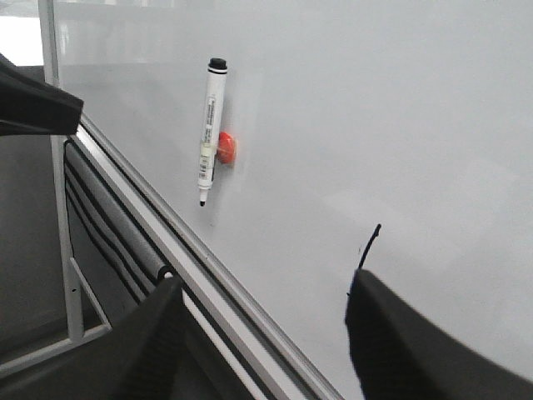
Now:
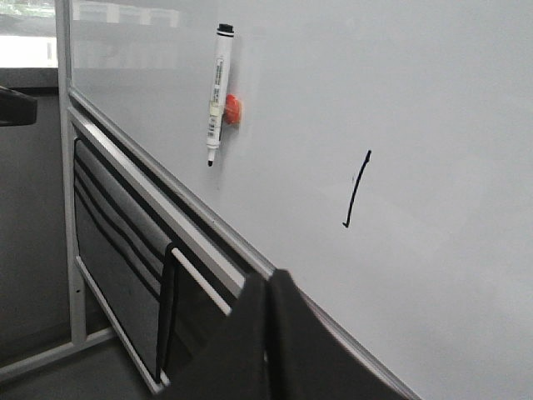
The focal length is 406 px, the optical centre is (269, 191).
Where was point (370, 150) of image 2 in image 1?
[379, 224]
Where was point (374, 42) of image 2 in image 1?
[386, 108]
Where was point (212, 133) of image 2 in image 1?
[204, 174]
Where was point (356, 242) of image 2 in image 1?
hidden
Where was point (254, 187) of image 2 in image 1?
[249, 232]
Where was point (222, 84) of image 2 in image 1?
[214, 124]
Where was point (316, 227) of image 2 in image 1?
[317, 289]
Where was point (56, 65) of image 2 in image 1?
[41, 60]
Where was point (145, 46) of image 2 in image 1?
[132, 60]
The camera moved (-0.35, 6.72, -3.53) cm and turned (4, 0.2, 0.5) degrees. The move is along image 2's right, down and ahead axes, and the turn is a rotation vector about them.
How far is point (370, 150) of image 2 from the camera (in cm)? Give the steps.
Match in image 1: (379, 224)
Lens distortion: small
Without the rotation = (379, 224) rotated by (-4, -0.2, -0.5) degrees = (379, 252)
Parallax in y = 252 - 150 = 102 px
Pixels from centre = 252 - 191 = 61 px
Depth = (focal length * move down - pixels from centre * move ahead) / parallax = (406 * 6.72 - 61 * (-3.53)) / 102 = (2728.32 - (-215.33)) / 102 = 2943.65 / 102 = 28.9 cm
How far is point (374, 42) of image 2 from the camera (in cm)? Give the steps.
Match in image 1: (386, 108)
Lens distortion: small
Without the rotation = (386, 108) rotated by (-4, -0.2, -0.5) degrees = (383, 136)
Parallax in y = 136 - 42 = 94 px
Pixels from centre = 136 - 191 = -55 px
Depth = (focal length * move down - pixels from centre * move ahead) / parallax = (406 * 6.72 - (-55) * (-3.53)) / 94 = (2728.32 - 194.15) / 94 = 2534.17 / 94 = 27.0 cm
